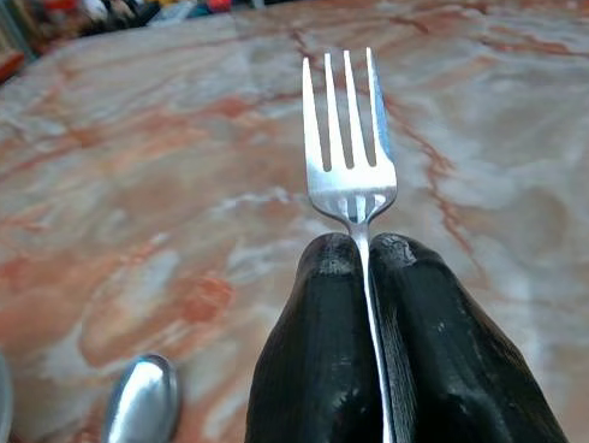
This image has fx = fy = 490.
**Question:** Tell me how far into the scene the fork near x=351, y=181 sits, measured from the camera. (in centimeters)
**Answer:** The fork near x=351, y=181 sits about 12.4 centimeters away.

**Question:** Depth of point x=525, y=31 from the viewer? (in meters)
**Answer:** Looks like 0.525 meters.

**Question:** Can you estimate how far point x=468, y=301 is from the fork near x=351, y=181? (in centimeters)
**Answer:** Estimated: 5.9 centimeters.

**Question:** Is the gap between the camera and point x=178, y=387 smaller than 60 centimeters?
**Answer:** yes

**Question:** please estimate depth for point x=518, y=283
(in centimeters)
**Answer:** 27.3 centimeters, roughly.

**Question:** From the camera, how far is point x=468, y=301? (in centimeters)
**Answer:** Close to 7.0 centimeters.

